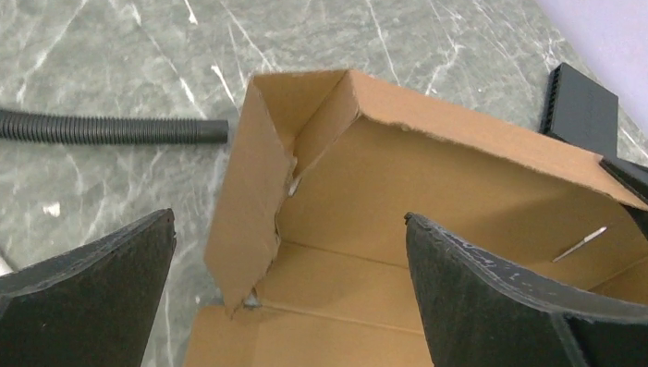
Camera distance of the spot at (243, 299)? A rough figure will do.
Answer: The estimated depth of the spot at (243, 299) from the camera is 11 in.
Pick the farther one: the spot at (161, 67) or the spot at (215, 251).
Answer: Ranking the spot at (161, 67) and the spot at (215, 251) by depth, the farther comes out as the spot at (161, 67).
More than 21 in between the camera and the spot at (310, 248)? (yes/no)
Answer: no
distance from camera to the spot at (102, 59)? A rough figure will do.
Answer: From the look of it, the spot at (102, 59) is 15 in from the camera.
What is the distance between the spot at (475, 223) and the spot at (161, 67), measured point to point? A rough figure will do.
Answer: Measured point to point, the spot at (475, 223) and the spot at (161, 67) are 13 in apart.
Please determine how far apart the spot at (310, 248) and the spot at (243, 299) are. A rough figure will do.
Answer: The direct distance between the spot at (310, 248) and the spot at (243, 299) works out to 4 in.
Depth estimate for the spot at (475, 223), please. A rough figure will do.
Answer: Looking through the camera, the spot at (475, 223) is about 13 in away.
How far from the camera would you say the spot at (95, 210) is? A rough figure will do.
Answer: The image puts the spot at (95, 210) at a depth of 12 in.
